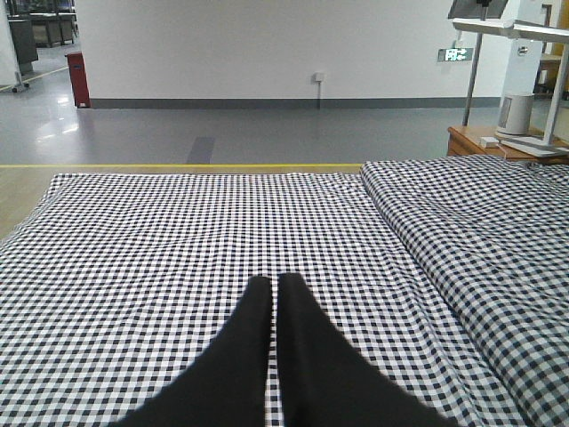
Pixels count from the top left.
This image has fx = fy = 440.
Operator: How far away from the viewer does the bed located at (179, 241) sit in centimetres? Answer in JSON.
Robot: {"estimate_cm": 108.3}
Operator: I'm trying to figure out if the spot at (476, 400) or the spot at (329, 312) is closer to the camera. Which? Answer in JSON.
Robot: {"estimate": "spot at (476, 400)"}
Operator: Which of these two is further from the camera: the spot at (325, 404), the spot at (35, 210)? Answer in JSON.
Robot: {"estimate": "spot at (35, 210)"}
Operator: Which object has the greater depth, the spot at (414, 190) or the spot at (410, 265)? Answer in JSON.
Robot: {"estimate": "spot at (414, 190)"}
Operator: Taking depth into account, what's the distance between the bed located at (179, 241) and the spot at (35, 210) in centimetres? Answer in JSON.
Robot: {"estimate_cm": 48.9}
